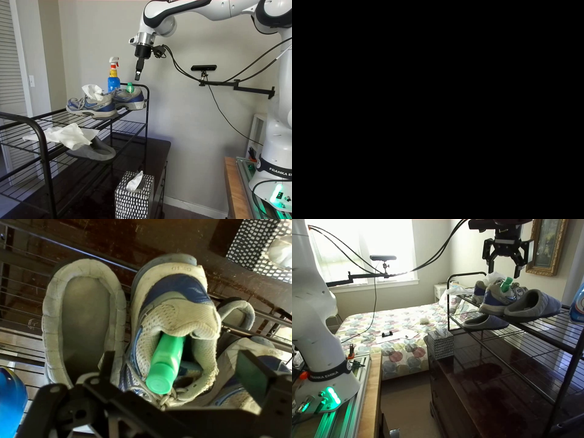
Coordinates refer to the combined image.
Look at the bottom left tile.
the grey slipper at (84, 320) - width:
9 cm
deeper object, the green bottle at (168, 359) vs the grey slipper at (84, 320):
the grey slipper
